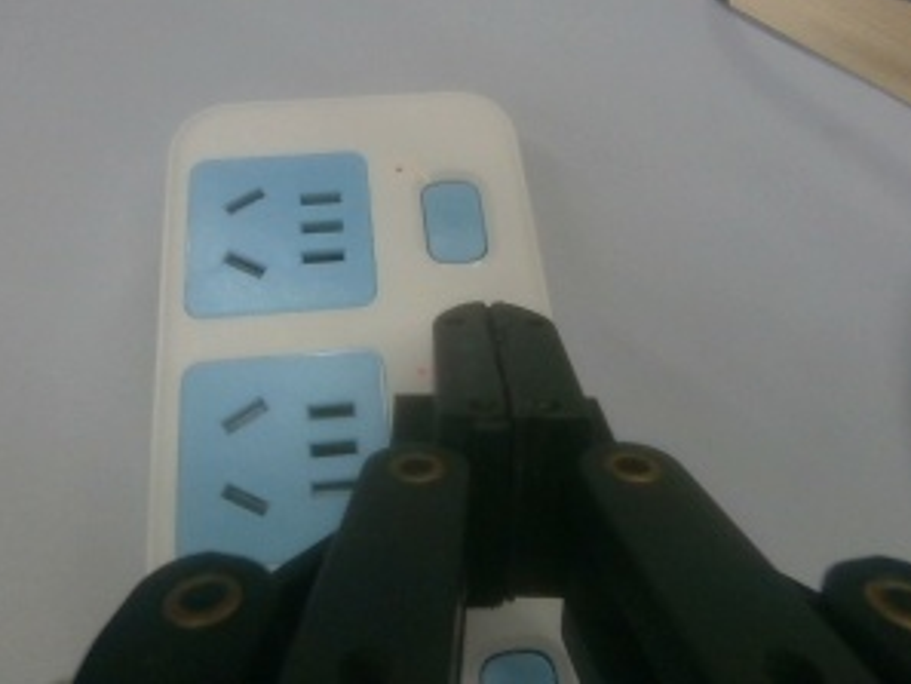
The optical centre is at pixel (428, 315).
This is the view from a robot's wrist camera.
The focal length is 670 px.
Q1. Relative to the camera, where is the power strip? Axes are x right, y down, z forward; units are cm.
A1. [-1.5, -1.7, 12.7]

Q2. The camera defines the axes x right, y down, z forward. What's the position of the small blue switch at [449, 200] relative to it in cm?
A2. [0.4, -2.2, 13.0]

